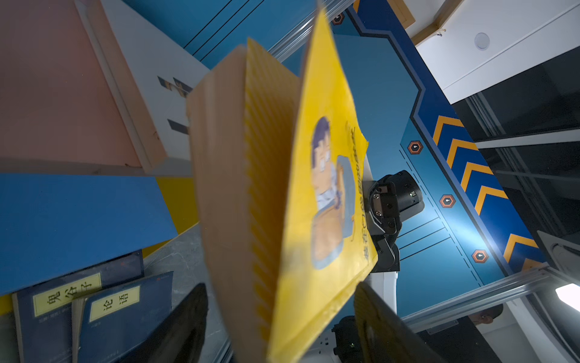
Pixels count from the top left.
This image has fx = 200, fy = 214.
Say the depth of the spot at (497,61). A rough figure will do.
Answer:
65 inches.
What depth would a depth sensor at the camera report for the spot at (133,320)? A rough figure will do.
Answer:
17 inches.
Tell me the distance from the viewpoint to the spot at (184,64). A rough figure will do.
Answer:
10 inches.
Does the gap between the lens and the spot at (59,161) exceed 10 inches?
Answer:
Nope.
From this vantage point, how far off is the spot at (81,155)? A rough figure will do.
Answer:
5 inches.
